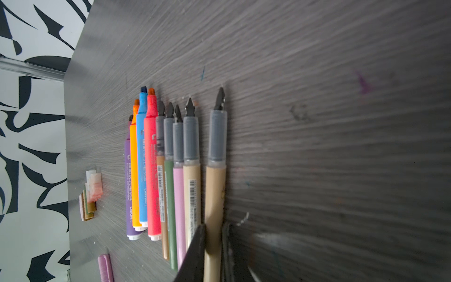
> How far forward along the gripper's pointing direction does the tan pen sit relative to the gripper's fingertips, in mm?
Approx. 9 mm
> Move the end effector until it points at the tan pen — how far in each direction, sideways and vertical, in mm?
Right 1 mm, up 22 mm
